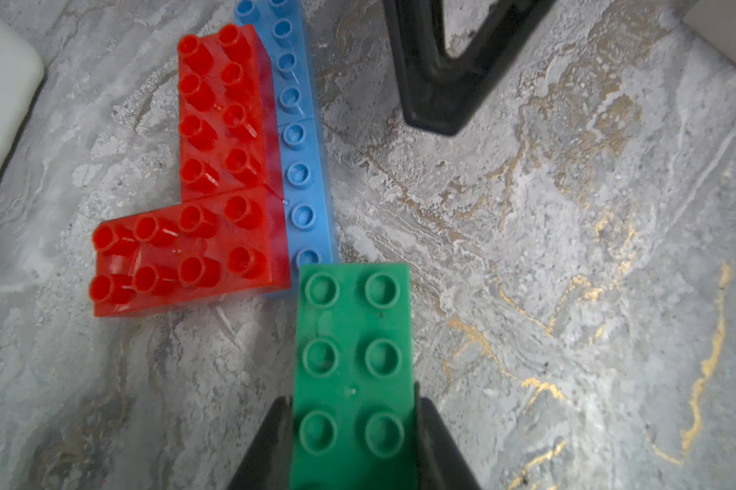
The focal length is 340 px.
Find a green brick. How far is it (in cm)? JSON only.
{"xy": [355, 446], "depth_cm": 7.9}
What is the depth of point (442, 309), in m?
0.132
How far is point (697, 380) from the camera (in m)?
0.116
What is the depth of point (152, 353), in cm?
14.4
